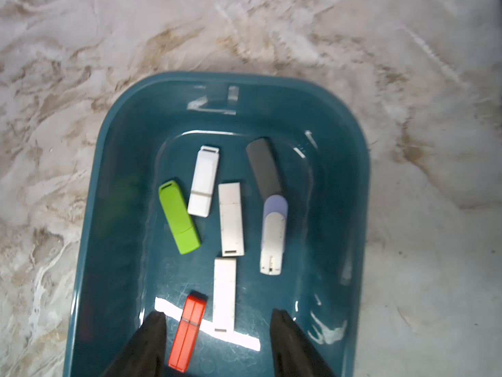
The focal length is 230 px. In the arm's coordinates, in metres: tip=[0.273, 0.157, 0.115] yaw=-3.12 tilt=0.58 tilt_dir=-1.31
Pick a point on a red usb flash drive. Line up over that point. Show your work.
Red usb flash drive: at (195, 304)
Going straight down, the gripper lands at: (238, 270)
Offset right in the picture ≈ -0.035 m
Offset up in the picture ≈ -0.027 m
Picture right, in the arm's axes = (cos(yaw), sin(yaw)) = (cos(-3.12), sin(-3.12)) = (-1.000, -0.022)
Picture up, in the arm's axes = (-sin(yaw), cos(yaw)) = (0.022, -1.000)
Move = offset right × picture right + offset up × picture up = -0.035 × (-1.000, -0.022) + (-0.027) × (0.022, -1.000) = (0.034, 0.028) m
New position = tip + move = (0.273, 0.157) + (0.034, 0.028) = (0.307, 0.185) m
Length of the move = √(0.034² + 0.028²) = 0.044 m
Already lined up (within 0.02 m)? 0.044 ≥ 0.02, so no
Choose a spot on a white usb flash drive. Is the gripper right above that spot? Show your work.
White usb flash drive: at (209, 153)
Going straight down, the gripper lands at: (238, 270)
Offset right in the picture ≈ -0.024 m
Offset up in the picture ≈ 0.090 m
Picture right, in the arm's axes = (cos(yaw), sin(yaw)) = (cos(-3.12), sin(-3.12)) = (-1.000, -0.022)
Picture up, in the arm's axes = (-sin(yaw), cos(yaw)) = (0.022, -1.000)
Move = offset right × picture right + offset up × picture up = -0.024 × (-1.000, -0.022) + 0.090 × (0.022, -1.000) = (0.026, -0.089) m
New position = tip + move = (0.273, 0.157) + (0.026, -0.089) = (0.299, 0.068) m
Length of the move = √(0.026² + (-0.089)²) = 0.093 m
Lined up (within 0.02 m)? 0.093 ≥ 0.02, so no
